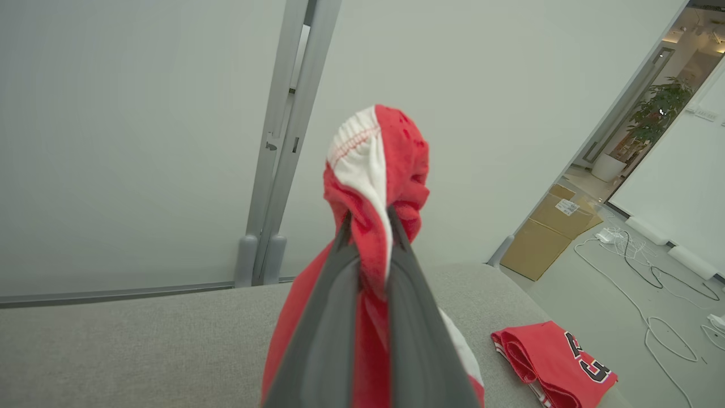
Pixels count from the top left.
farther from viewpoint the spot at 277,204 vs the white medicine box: not in view
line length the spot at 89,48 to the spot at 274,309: 437 millimetres
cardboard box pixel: 544,233
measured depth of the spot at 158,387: 255 millimetres
